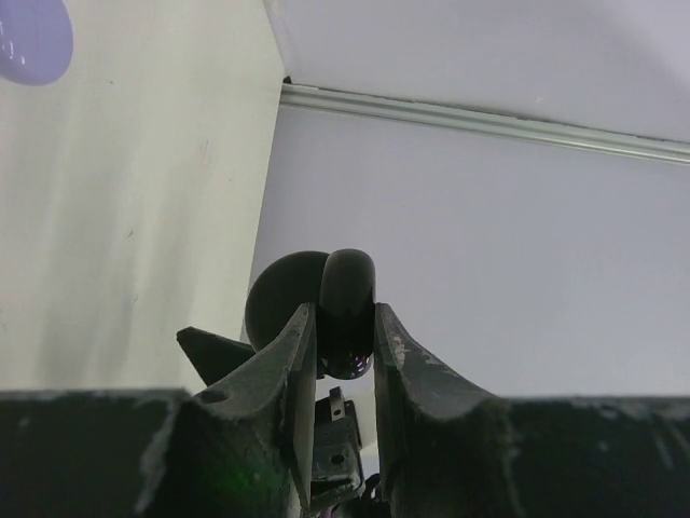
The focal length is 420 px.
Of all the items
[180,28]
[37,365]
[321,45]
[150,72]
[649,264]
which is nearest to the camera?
[37,365]

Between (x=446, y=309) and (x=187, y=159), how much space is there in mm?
515

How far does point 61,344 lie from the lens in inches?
10.13

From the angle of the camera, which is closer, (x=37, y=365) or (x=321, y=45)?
(x=37, y=365)

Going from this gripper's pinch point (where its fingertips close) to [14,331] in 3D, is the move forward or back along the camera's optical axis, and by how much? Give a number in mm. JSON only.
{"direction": "forward", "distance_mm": 70}

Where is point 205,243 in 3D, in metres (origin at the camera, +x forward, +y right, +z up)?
(0.475, -0.166, 0.017)

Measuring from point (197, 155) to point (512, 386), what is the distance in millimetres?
625

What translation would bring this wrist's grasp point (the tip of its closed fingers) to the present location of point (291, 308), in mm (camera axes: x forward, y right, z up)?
(2, -19, 1)

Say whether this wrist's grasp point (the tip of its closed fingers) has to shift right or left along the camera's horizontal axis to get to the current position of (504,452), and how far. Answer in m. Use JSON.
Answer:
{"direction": "right", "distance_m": 0.017}

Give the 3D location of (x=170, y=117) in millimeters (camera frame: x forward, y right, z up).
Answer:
(351, -152, 118)

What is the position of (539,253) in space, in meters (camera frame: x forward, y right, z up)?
(0.749, 0.336, 0.009)

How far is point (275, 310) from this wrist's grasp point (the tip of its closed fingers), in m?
0.026

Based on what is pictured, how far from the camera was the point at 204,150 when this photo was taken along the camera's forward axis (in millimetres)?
433

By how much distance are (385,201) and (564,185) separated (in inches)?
12.82

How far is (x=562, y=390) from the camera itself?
0.724 m

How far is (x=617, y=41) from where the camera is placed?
517 millimetres

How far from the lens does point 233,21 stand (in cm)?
45.5

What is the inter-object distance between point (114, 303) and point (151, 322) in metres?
0.068

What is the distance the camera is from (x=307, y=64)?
2.295ft

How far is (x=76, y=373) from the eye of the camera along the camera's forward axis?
0.276m

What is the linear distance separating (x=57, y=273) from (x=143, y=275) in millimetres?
103

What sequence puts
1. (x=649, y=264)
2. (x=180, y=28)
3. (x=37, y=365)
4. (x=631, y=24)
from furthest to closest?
1. (x=649, y=264)
2. (x=631, y=24)
3. (x=180, y=28)
4. (x=37, y=365)

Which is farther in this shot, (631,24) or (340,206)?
(340,206)

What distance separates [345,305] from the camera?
13.7cm

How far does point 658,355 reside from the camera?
0.724 m

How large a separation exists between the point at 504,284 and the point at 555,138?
27.8 cm

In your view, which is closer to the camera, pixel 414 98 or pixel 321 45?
pixel 321 45
